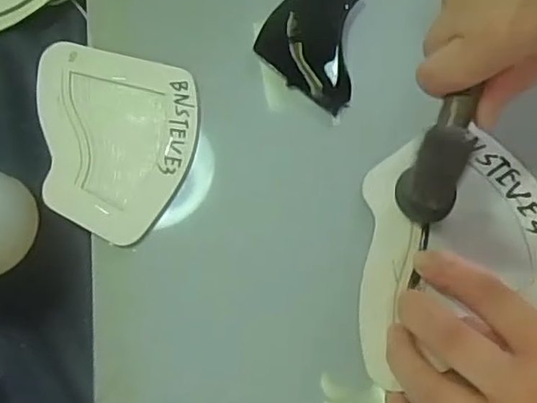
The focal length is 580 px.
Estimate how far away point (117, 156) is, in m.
0.350
